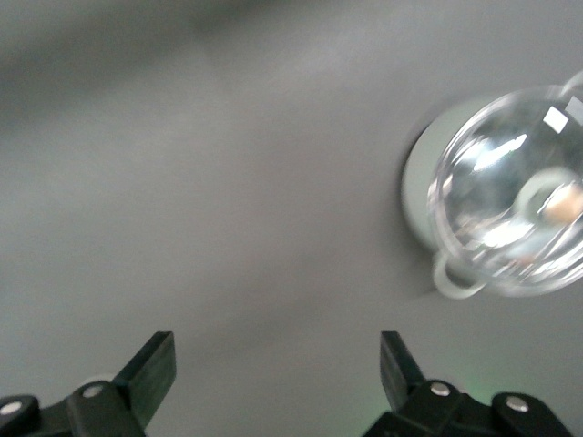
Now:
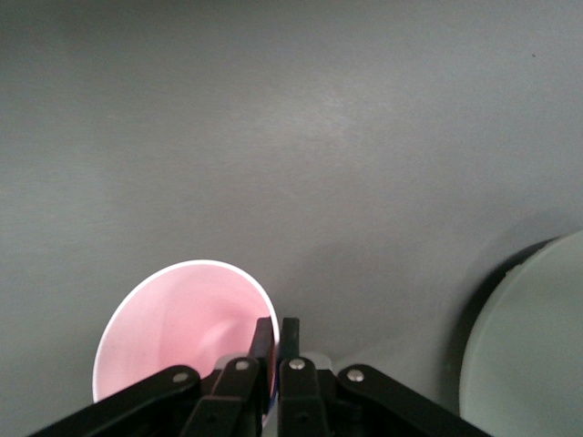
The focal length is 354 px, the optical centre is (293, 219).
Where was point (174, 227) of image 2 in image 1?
[261, 123]
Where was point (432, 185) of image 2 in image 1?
[385, 86]
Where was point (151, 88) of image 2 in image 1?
[241, 56]
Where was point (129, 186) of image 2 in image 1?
[238, 105]
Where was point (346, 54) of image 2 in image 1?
[335, 21]
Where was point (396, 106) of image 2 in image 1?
[364, 46]
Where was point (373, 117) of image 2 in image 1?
[352, 54]
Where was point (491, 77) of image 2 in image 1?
[417, 20]
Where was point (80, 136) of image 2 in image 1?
[213, 84]
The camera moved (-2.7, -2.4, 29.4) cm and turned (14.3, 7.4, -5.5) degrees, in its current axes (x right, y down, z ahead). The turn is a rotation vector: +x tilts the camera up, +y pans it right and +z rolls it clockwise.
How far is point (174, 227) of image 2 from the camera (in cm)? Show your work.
Match in image 1: (261, 123)
Lens distortion: small
With the camera's turn undone = (261, 123) rotated by (-14.3, -7.4, 5.5) degrees = (221, 208)
Parallax in x = 221 - 174 = 47 px
Pixels from centre = 221 - 293 = -72 px
Depth = (focal length × move right - pixels from centre × move ahead) / parallax = (354 × (-2.7) - (-72) × 29.4) / 47 = (-955.8 - (-2116.8)) / 47 = 1161 / 47 = 24.7 cm
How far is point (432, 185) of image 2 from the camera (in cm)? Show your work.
Match in image 1: (385, 86)
Lens distortion: small
With the camera's turn undone = (385, 86) rotated by (-14.3, -7.4, 5.5) degrees = (341, 188)
Parallax in x = 341 - 432 = -91 px
Pixels from centre = 341 - 293 = 48 px
Depth = (focal length × move right - pixels from centre × move ahead) / parallax = (354 × (-2.7) - 48 × 29.4) / (-91) = (-955.8 - 1411.2) / (-91) = -2367 / (-91) = 26.0 cm
